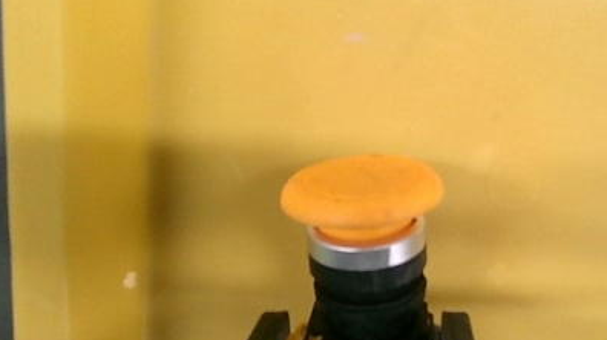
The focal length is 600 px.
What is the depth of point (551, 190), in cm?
18.2
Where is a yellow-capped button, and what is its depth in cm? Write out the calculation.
Pixel: (360, 199)
Endpoints: (281, 200), (439, 200)
Size in pixels = 439 − 281 = 158 px
Actual size ≈ 3.9 cm
Distance from the camera = focal length × actual size ÷ size in pixels = 600 × 3.9 ÷ 158 = 14.8 cm
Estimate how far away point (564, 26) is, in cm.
17.2
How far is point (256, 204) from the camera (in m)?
0.18
